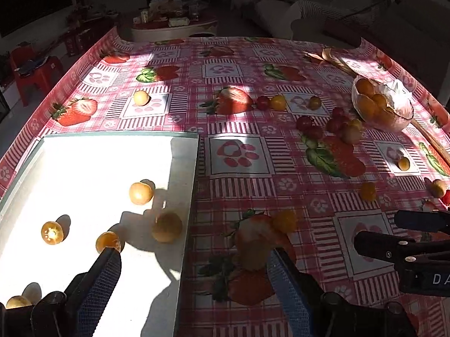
To place the orange fruit at pixel (283, 220) at the brownish fruit at pixel (167, 229), which direction across the image would it travel, left or right? left
Can you tell me if the white tray at pixel (77, 176) is right or left of the small red tomato at pixel (262, 103) in this shot? left
Within the camera frame, is the small red tomato at pixel (262, 103) situated up or down from the white tray at pixel (77, 176)? up
Is the brownish fruit at pixel (167, 229) thinner than 0.009 m across? True or false? false
Tell me: is the small red tomato at pixel (262, 103) closer to or farther from the camera than the brownish fruit at pixel (167, 229)? farther
